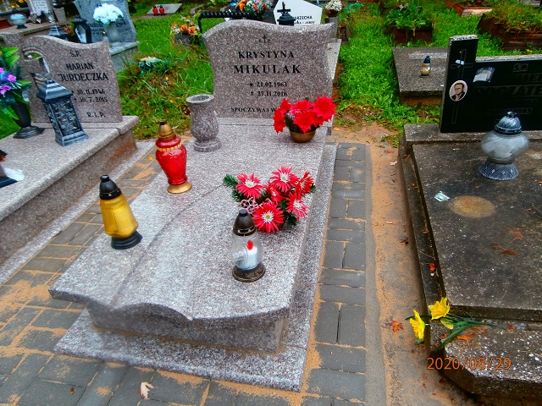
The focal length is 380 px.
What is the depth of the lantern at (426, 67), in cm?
358.1
